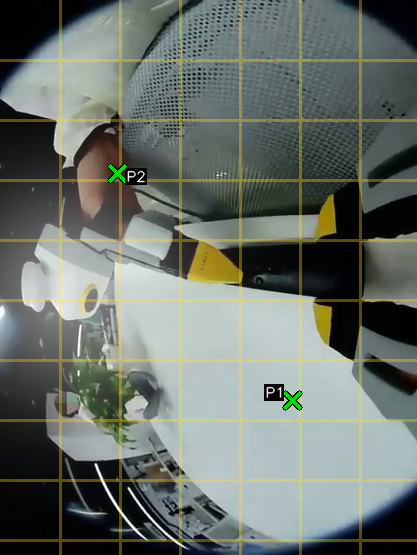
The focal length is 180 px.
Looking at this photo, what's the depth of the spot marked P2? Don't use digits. Thirteen centimetres
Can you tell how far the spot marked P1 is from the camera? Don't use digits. Thirteen centimetres
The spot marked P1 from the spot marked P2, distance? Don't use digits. Twenty-seven centimetres
